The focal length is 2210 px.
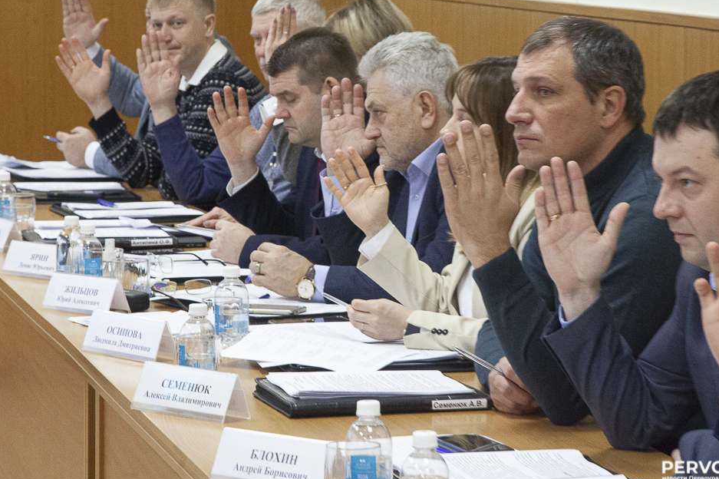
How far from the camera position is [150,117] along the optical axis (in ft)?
30.5

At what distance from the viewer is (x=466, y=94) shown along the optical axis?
15.3 ft

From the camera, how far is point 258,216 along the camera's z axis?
6809 mm

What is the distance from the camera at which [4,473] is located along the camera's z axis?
18.0ft

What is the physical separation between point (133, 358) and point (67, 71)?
4.86 metres

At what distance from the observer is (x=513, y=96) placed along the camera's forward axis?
4.53 m

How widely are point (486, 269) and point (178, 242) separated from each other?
9.13 feet

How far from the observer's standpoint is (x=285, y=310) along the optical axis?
467 cm

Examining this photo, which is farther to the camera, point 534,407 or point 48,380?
point 48,380

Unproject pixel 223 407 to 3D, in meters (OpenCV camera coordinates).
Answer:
(-0.20, 0.25, 3.27)

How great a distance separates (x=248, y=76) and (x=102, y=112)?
2.06ft

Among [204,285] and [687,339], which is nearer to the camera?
[687,339]

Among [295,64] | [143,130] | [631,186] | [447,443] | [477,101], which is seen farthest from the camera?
[143,130]

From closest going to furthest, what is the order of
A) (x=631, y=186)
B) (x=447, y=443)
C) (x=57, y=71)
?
(x=447, y=443) → (x=631, y=186) → (x=57, y=71)

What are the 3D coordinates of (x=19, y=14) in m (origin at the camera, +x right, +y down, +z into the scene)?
(-1.93, -1.28, 12.54)

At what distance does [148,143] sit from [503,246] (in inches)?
202

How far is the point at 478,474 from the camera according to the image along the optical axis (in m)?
2.79

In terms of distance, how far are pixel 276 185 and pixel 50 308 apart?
124 inches

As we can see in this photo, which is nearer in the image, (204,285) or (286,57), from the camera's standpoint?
(204,285)

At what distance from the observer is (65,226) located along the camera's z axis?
17.5 feet

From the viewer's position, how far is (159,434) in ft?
10.6

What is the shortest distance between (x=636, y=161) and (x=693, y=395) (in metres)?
0.76

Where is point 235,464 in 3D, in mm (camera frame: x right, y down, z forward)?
(-155, 283, 2788)
